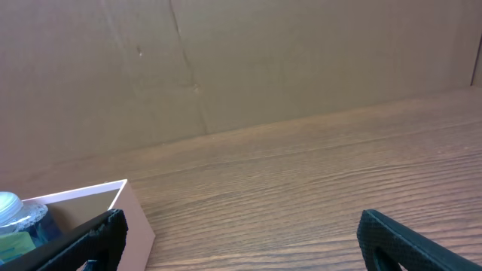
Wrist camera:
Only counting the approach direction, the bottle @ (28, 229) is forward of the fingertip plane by 5.3in.
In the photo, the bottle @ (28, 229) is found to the left of the gripper.
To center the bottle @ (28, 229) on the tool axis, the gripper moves 9.5in left and 5.7in down.
